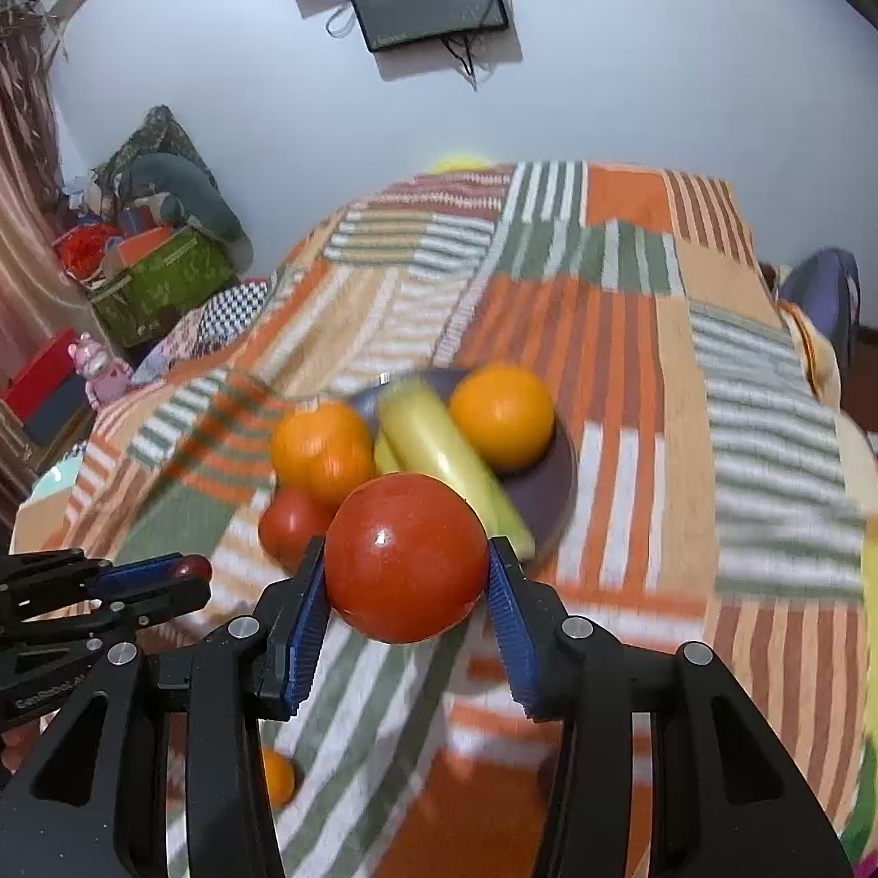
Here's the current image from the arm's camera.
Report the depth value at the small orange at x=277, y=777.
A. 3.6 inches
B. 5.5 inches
B
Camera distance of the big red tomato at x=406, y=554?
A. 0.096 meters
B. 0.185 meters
A
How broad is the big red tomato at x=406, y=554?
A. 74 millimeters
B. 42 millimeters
B
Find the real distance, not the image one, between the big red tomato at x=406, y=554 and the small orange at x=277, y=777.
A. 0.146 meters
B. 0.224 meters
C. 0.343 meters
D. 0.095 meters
A
